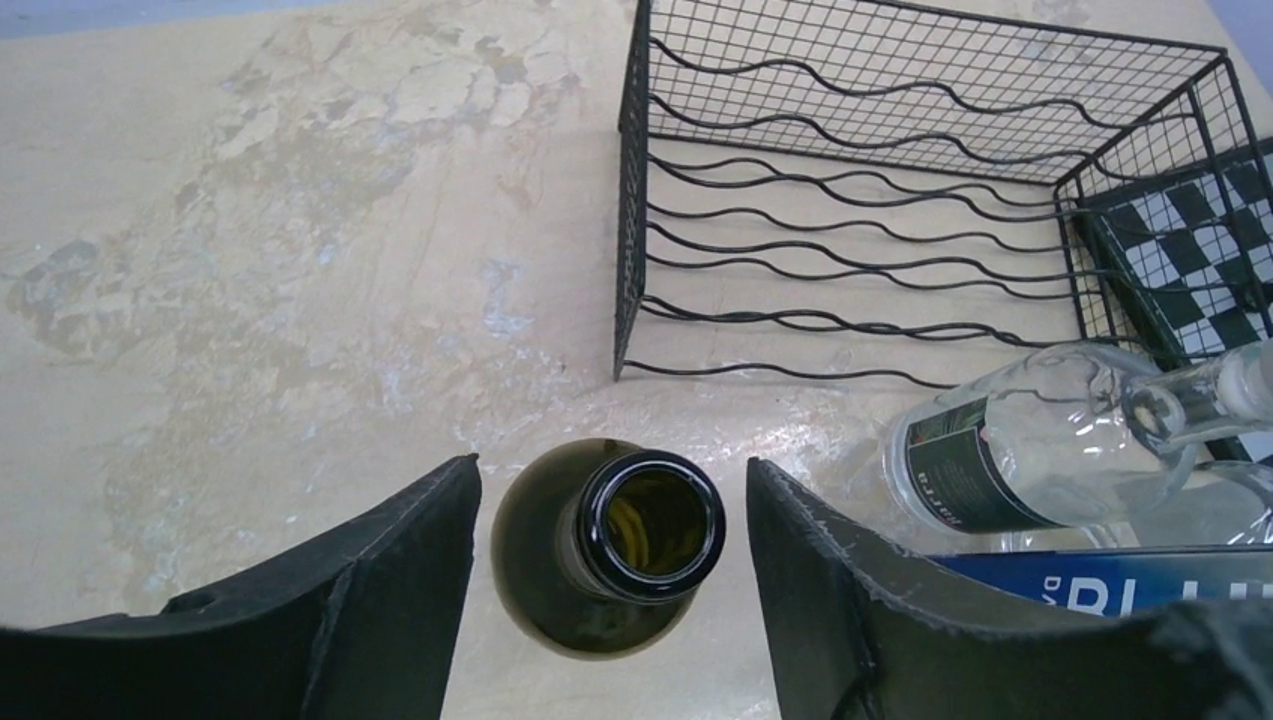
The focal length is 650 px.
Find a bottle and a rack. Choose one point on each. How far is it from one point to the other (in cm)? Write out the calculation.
Bottle: at (1054, 446), depth: about 31.0 cm
Rack: at (966, 158), depth: about 53.1 cm
Offset in the image plane: about 22.2 cm
Depth offset = 53.1 - 31.0 = 22.1 cm
Total distance = sqrt(offset in the image plane^2 + depth offset^2) = sqrt(22.2^2 + 22.1^2) = 31.3 cm
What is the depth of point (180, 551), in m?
0.358
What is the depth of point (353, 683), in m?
0.083
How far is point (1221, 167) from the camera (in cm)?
54.8
